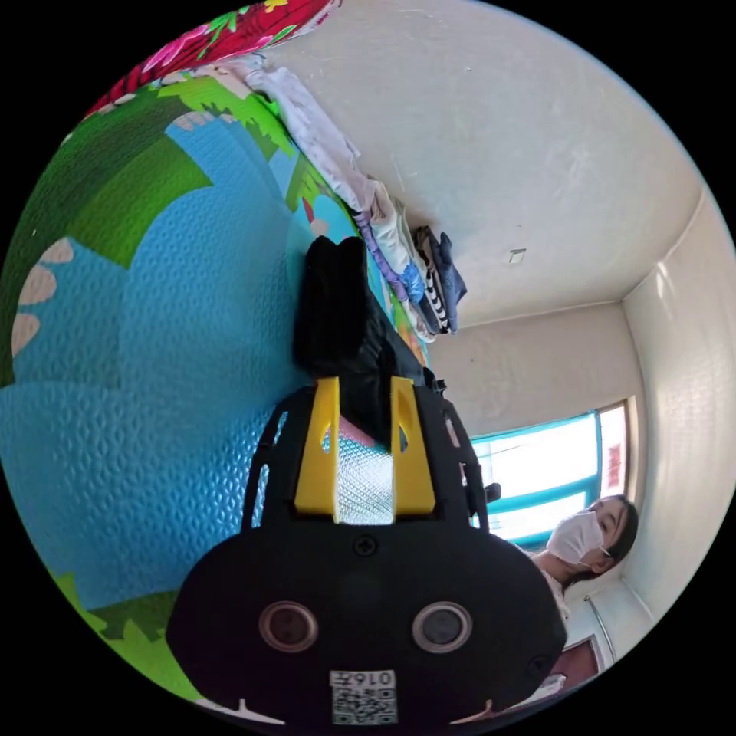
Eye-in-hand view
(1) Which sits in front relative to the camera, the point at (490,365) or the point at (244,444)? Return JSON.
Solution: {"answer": "point at (244,444)"}
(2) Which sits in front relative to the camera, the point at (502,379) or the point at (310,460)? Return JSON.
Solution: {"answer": "point at (310,460)"}
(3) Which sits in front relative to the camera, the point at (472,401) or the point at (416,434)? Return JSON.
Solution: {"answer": "point at (416,434)"}
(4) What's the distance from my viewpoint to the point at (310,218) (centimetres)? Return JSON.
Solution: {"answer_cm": 23.8}
